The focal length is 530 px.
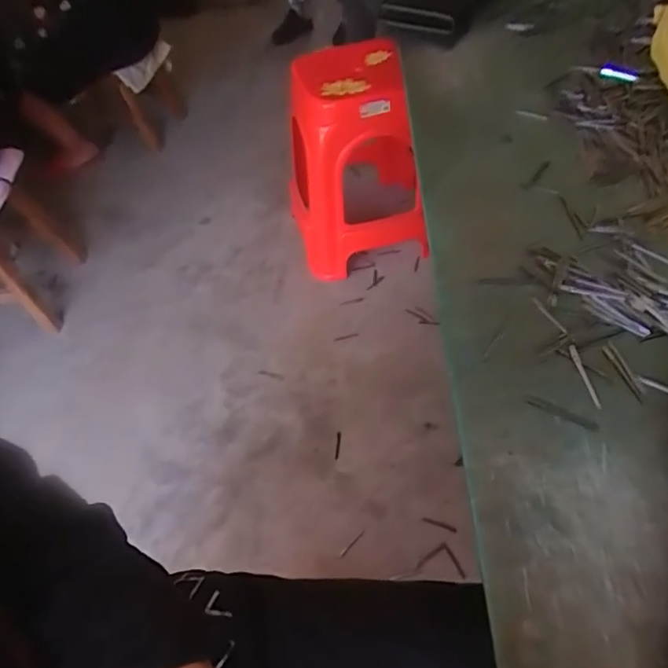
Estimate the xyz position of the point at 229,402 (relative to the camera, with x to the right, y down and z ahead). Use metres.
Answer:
(-0.250, 0.164, 1.258)

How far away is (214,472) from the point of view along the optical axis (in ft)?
3.758

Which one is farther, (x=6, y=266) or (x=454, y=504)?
(x=6, y=266)

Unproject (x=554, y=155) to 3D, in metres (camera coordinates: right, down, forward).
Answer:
(0.300, -0.242, 0.720)

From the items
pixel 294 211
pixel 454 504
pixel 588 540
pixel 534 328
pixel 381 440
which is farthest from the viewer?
pixel 294 211

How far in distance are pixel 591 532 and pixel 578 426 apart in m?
0.099

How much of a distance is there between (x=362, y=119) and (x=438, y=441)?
728mm

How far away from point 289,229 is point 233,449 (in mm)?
738

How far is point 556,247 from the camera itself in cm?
61.9

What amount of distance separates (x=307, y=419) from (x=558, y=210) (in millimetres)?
714

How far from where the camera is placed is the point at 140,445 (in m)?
1.196

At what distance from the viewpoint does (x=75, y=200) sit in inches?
72.31

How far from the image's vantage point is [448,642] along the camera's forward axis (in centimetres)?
48.8

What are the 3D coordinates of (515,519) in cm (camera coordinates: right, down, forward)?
(14.7, 15.0, 42.9)

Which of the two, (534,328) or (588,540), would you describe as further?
(534,328)

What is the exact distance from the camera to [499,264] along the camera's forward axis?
24.47 inches

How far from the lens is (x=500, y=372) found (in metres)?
0.530

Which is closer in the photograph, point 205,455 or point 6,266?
point 205,455

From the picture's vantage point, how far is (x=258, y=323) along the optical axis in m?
1.377

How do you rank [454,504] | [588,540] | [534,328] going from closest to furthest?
[588,540], [534,328], [454,504]

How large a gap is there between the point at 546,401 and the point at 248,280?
3.753 feet

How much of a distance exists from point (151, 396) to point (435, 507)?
70.0cm

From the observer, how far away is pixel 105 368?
131.2cm
